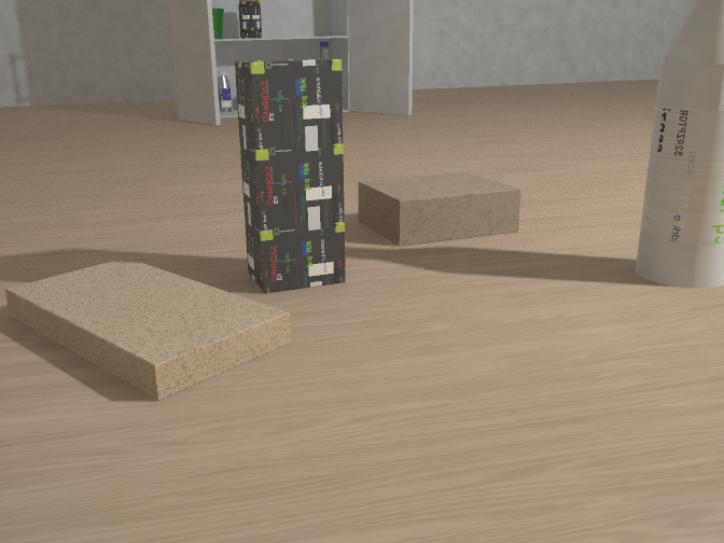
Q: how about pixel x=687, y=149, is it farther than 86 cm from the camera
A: No
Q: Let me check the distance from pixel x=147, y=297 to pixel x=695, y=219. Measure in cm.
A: 45.8
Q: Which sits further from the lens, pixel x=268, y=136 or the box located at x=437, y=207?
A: box located at x=437, y=207
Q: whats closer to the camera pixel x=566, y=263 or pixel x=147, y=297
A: pixel x=147, y=297
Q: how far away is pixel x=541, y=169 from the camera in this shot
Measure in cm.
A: 118.0
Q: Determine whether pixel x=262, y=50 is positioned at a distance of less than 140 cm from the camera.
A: No
